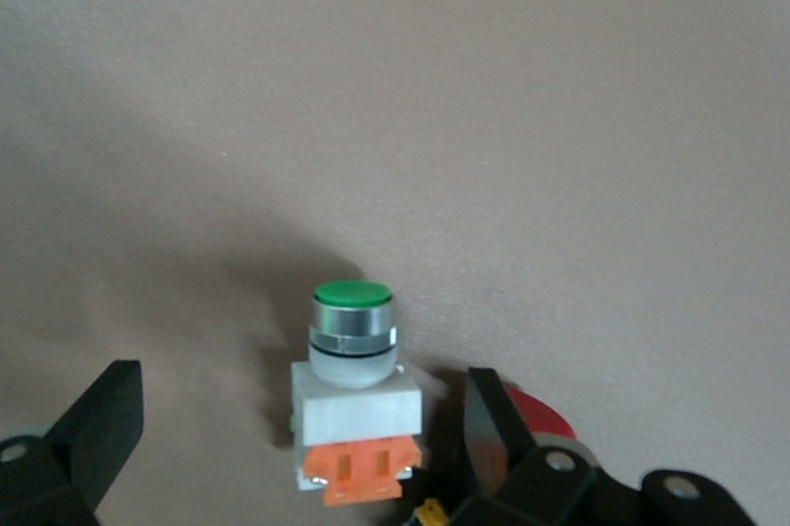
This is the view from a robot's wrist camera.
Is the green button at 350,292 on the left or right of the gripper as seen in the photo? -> right
